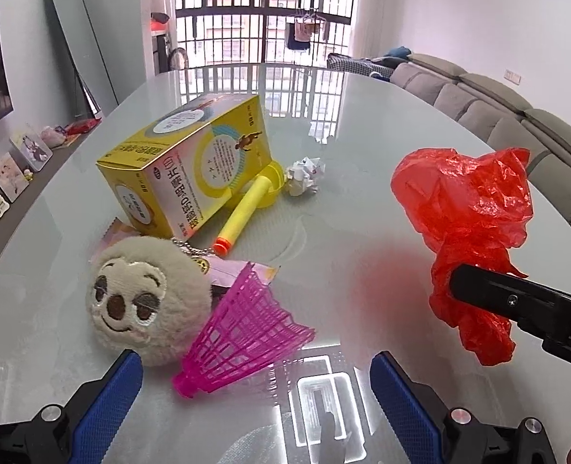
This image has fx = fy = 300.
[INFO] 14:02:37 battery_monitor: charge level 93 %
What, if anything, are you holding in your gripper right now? I don't appear to be holding anything.
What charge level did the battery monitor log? 93 %
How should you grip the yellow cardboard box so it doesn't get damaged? Gently, without crushing its sides.
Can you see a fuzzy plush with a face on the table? Yes, there is one.
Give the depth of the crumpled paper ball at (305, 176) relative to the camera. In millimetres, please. 263 millimeters or so.
